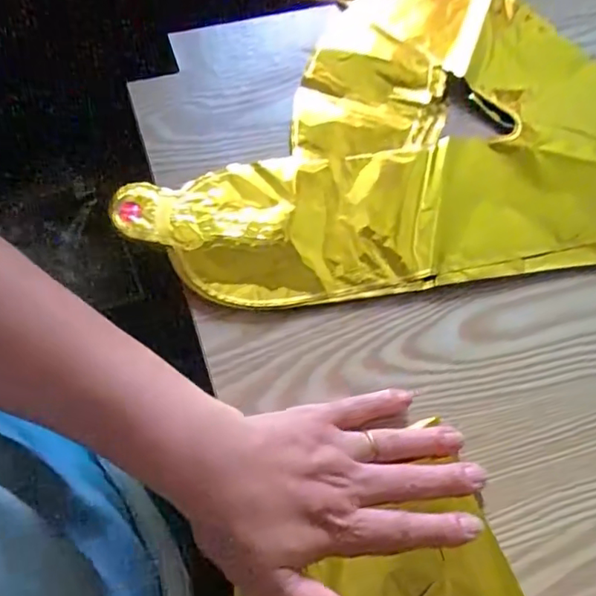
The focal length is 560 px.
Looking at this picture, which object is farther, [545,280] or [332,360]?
[545,280]

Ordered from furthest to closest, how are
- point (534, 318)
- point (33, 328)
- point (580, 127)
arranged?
point (580, 127), point (534, 318), point (33, 328)

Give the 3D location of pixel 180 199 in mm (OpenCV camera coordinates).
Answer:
(-79, -65, 363)

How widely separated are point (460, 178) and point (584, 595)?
0.885ft

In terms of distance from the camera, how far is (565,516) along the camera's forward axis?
33.1 centimetres

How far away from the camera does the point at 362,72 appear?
447 mm

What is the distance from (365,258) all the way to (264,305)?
7.7 cm

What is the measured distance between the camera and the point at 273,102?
1.395 ft

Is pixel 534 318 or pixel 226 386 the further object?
pixel 534 318

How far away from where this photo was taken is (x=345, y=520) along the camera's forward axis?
11.11 inches

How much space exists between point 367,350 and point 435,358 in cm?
4.4

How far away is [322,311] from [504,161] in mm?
189

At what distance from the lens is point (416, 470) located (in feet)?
1.027

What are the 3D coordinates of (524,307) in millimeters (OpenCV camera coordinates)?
(147, 7, 386)

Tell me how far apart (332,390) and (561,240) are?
0.198 metres

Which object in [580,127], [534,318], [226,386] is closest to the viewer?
[226,386]

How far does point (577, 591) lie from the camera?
0.314m

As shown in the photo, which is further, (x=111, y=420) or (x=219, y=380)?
(x=219, y=380)

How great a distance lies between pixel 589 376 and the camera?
1.225ft

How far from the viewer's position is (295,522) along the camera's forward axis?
27.1cm

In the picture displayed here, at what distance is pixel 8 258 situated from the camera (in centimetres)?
27.0

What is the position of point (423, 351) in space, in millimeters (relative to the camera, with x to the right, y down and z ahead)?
(77, 35, 360)

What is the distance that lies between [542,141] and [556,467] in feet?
0.791
